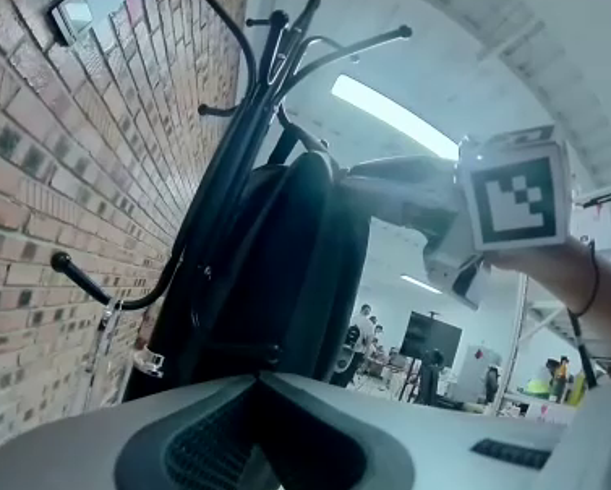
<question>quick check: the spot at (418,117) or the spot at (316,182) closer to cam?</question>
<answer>spot at (316,182)</answer>
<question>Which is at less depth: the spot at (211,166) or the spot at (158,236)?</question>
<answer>spot at (211,166)</answer>
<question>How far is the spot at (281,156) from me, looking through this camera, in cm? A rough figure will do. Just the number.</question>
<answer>38</answer>
